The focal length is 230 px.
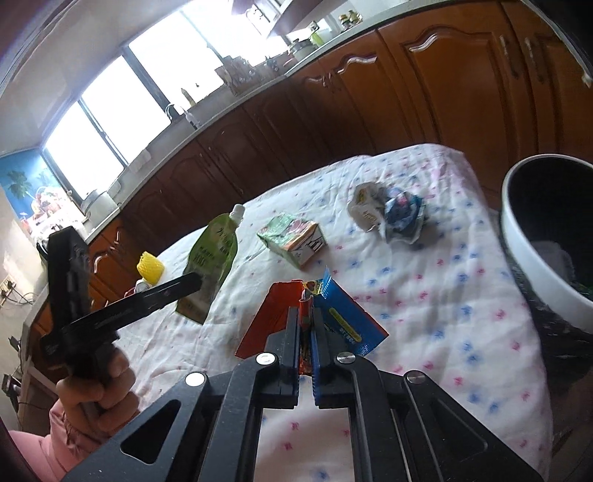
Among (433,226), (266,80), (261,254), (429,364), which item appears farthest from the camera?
(266,80)

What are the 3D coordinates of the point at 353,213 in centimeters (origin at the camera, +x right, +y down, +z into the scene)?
(5.9, -2.9, 23.0)

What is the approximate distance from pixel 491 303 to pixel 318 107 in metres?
1.390

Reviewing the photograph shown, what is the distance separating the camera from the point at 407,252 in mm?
190

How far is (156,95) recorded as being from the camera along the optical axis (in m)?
1.454

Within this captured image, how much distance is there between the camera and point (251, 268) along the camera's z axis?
313mm

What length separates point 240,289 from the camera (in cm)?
29.0

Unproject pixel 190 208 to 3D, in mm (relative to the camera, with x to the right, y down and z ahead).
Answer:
(-704, -223, 1387)

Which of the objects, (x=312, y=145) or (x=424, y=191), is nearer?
(x=424, y=191)

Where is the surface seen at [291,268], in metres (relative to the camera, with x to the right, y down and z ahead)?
(-0.006, 0.032, 0.264)

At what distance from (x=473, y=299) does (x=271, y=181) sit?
4.865ft

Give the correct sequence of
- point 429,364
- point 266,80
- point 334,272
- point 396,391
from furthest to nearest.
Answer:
1. point 266,80
2. point 334,272
3. point 429,364
4. point 396,391

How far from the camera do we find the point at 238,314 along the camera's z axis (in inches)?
10.09

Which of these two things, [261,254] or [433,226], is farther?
[261,254]

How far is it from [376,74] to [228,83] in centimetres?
126.4

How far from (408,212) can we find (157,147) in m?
1.985

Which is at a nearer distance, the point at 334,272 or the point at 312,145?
the point at 334,272

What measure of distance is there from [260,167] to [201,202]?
0.450 metres

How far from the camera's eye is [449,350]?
113mm

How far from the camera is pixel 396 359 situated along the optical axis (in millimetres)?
130

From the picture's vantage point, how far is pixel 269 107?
50.40 inches

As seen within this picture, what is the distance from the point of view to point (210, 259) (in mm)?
231

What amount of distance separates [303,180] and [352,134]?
75.8cm
